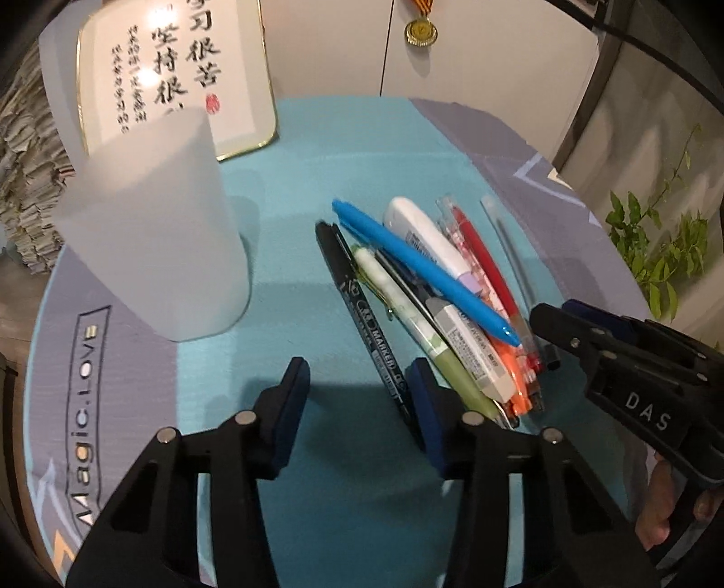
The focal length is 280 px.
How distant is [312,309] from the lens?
0.144 metres

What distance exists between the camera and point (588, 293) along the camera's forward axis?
0.560 feet

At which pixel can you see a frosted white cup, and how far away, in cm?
[153,235], 7.0 cm

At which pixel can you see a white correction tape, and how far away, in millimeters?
(425,235), 150 millimeters

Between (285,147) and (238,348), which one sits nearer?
(238,348)

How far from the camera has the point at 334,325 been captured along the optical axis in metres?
0.140

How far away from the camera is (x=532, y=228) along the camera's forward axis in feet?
0.656

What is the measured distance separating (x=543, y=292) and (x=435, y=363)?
10.4cm

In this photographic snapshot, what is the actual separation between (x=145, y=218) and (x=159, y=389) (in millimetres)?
95

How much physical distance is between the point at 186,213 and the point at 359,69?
21.05 inches

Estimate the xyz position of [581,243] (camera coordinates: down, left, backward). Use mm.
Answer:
(-50, -208, -202)

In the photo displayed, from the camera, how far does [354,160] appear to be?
220 mm

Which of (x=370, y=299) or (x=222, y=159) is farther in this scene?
(x=222, y=159)

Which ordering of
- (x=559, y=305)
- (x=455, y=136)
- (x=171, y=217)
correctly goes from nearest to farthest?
(x=171, y=217) < (x=559, y=305) < (x=455, y=136)

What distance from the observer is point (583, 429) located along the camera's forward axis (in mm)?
114

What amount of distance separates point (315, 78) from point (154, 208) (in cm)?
53.3

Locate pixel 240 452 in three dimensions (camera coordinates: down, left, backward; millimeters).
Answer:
(41, 32, -59)

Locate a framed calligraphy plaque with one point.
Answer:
(190, 68)

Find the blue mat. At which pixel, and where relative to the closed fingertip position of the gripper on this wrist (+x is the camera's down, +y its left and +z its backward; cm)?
(353,149), offset (-16.8, 0.9, -10.0)

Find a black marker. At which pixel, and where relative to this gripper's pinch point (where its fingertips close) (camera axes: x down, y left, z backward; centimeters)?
(362, 311), offset (-2.6, 0.0, -0.9)

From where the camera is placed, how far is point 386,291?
14.6 centimetres

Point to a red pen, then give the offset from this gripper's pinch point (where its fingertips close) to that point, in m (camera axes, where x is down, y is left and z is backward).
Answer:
(487,262), offset (-0.056, -0.079, -0.033)

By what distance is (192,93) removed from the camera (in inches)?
6.35
